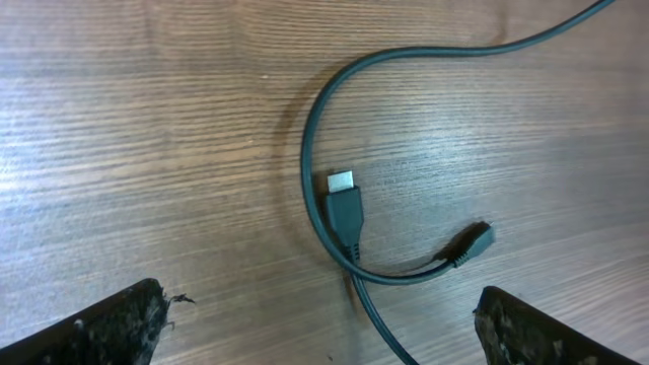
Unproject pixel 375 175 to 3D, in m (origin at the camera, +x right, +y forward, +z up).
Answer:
(0.030, 0.194, 0.005)

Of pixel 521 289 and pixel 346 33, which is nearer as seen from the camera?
pixel 346 33

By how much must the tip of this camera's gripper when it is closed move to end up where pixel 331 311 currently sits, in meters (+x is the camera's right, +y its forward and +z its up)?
(0.005, 0.096, -0.041)

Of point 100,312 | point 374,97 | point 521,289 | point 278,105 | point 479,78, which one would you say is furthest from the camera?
point 521,289

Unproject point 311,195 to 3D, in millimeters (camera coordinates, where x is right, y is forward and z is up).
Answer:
(-7, 173, -6)

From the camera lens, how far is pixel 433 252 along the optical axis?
216 millimetres

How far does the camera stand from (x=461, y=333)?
0.233 meters

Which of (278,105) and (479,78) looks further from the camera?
(479,78)

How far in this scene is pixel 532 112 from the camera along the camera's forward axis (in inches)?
9.40

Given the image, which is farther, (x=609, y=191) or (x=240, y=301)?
(x=609, y=191)

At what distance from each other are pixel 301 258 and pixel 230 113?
85 mm

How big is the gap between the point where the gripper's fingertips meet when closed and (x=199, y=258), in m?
0.089

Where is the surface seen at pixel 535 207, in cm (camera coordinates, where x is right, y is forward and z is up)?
(16.1, 25.0, -1.8)

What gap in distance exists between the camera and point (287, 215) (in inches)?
6.91

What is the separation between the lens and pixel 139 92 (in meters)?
0.144

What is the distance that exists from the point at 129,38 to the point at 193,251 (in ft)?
0.329

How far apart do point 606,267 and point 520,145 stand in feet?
0.533

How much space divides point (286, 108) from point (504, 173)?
0.538 feet

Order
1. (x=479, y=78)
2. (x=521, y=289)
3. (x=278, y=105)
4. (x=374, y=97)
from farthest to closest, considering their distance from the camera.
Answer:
(x=521, y=289)
(x=479, y=78)
(x=374, y=97)
(x=278, y=105)

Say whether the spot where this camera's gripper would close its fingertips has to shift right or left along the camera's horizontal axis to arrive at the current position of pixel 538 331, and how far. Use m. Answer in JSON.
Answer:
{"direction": "right", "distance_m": 0.047}

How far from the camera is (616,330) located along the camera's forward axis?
1.010 ft

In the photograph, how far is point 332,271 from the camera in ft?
0.619

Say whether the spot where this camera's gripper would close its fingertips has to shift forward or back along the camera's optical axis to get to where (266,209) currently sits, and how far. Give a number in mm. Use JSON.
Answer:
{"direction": "forward", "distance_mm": 76}

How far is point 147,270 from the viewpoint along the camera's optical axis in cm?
15.2

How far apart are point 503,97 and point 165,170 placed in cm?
21.8

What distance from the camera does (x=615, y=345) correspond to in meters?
0.310

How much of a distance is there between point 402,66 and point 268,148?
94mm
